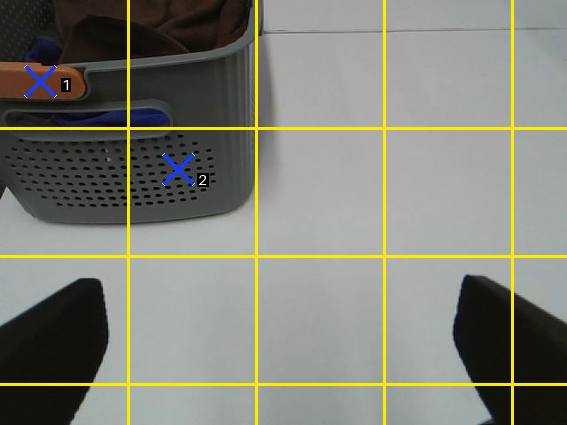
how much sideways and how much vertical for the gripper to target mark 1 left: 0.157 m; up: 0.038 m
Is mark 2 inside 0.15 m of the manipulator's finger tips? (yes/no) no
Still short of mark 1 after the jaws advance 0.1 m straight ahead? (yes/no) yes
